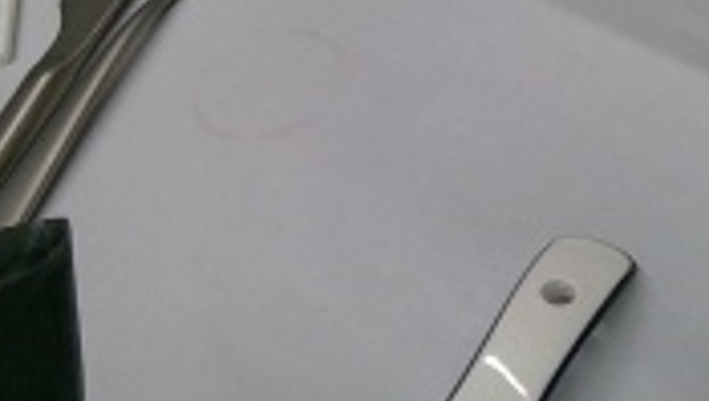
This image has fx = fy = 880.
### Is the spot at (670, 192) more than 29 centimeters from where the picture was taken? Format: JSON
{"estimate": false}

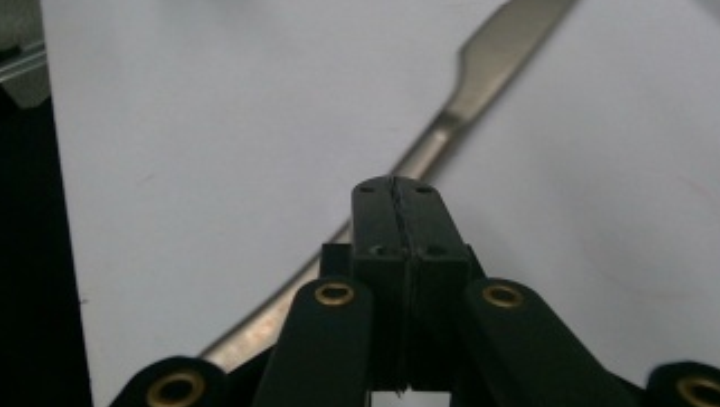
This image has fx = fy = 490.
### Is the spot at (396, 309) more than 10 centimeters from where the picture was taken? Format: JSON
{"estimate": false}

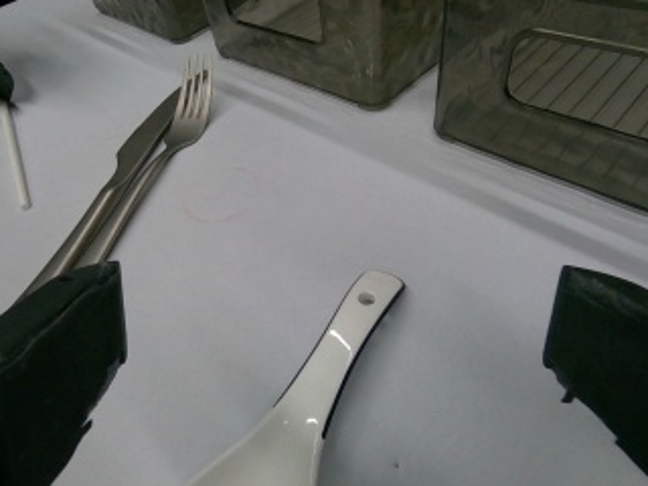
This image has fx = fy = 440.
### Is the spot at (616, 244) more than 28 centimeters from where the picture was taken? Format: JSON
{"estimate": false}

